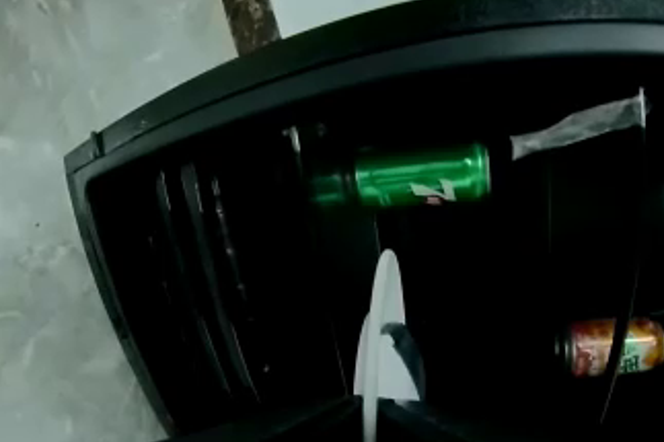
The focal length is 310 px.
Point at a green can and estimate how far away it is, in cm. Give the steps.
Location: (438, 175)
Opposite edges: (398, 154), (403, 205)
Size in pixels = √((403 - 398)² + (205 - 154)²) = 51 px
Actual size ≈ 4.2 cm
Depth = focal length × actual size / size in pixels = 310 × 4.2 / 51 = 25.5 cm
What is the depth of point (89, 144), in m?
0.198
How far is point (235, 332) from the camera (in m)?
0.272
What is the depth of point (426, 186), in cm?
24.1
